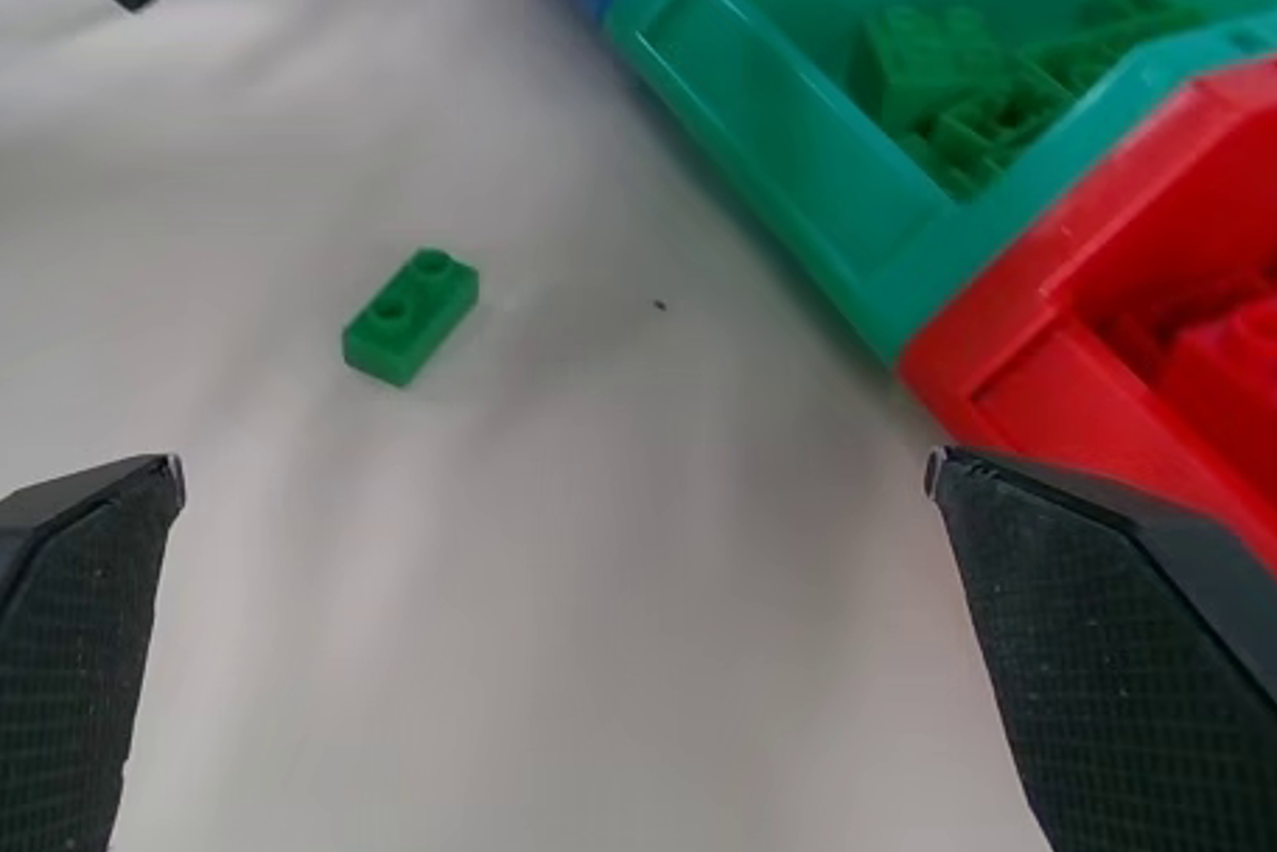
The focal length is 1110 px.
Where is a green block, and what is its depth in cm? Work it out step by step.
Location: (407, 318)
Edge pixels: (363, 371), (457, 260)
Size in the image = √((457 - 363)² + (371 - 260)²) = 145 px
True size ≈ 3.2 cm
Depth = focal length × true size / size in the image = 1110 × 3.2 / 145 = 24.5 cm
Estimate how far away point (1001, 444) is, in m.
0.179
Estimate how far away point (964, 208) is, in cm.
18.2
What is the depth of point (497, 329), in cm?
25.2
